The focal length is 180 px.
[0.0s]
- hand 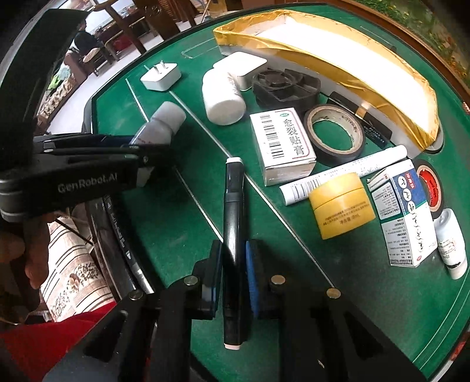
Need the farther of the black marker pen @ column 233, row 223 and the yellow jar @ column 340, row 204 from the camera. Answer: The black marker pen.
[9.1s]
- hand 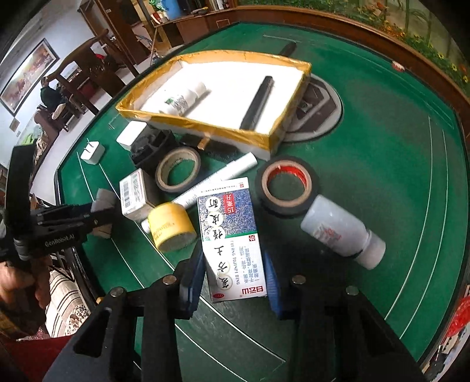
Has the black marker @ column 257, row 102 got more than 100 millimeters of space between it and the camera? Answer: Yes.
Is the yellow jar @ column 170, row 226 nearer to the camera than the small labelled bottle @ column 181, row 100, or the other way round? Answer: The yellow jar.
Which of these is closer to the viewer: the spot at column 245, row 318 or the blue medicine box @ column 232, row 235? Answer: The blue medicine box @ column 232, row 235.
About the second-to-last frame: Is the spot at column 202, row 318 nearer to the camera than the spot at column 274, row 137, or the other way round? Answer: The spot at column 202, row 318.
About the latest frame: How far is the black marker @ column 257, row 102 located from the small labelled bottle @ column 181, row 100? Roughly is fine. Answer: About 110 millimeters.
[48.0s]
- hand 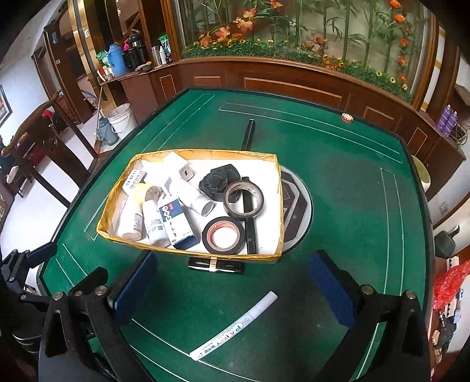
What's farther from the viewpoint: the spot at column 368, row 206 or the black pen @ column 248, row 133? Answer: The black pen @ column 248, row 133.
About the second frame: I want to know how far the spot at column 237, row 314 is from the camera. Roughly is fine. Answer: About 141 millimeters.
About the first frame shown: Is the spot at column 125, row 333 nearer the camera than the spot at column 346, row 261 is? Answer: Yes.
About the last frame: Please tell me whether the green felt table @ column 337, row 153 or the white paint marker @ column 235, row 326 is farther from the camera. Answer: The green felt table.
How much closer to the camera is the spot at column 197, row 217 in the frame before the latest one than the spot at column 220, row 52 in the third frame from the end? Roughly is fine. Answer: 30 millimeters.
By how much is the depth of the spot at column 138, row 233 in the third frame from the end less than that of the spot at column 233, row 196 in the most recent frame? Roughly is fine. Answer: 134 millimeters.
